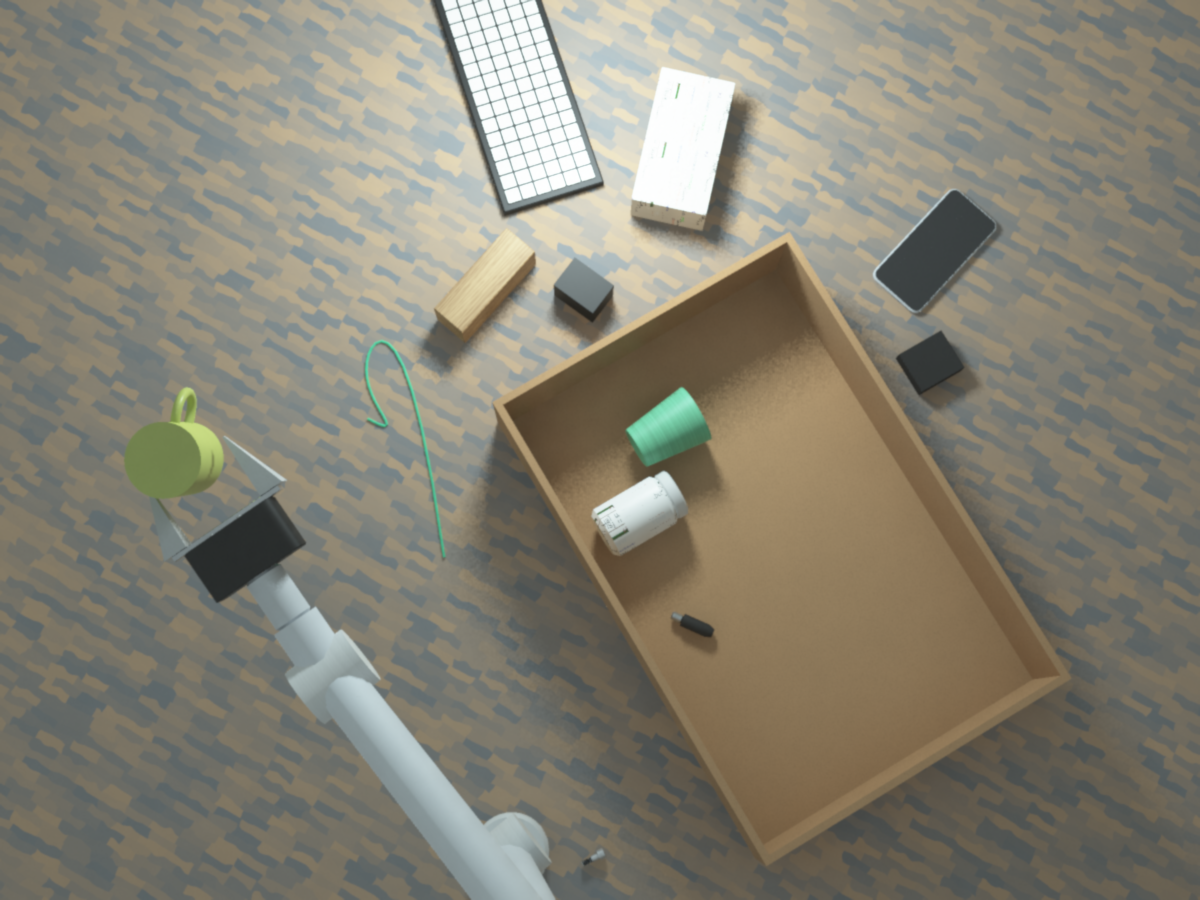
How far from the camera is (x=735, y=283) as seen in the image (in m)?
2.005

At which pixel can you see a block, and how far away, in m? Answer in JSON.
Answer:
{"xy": [583, 290], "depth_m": 2.008}

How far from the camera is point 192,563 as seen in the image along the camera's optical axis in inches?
67.54

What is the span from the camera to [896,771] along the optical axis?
1.886m

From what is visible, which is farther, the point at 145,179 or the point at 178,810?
the point at 145,179

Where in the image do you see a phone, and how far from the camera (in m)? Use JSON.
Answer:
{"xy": [934, 251], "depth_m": 2.063}

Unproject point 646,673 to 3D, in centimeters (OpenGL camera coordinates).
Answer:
(5.5, -26.3, -196.8)

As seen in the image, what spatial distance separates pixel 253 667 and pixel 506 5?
0.878 meters

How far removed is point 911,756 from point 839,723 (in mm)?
91

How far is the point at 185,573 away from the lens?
1993 mm

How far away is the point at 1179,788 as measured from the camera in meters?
1.963

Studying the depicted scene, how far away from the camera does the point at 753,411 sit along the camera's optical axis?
6.665 ft

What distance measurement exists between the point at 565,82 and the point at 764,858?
97.0 centimetres

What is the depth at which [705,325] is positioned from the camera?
204.9 centimetres

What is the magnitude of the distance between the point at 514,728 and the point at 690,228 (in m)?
0.648

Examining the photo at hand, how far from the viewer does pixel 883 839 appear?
1.949 metres

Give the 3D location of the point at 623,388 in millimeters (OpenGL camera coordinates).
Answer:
(29, 75, -2034)
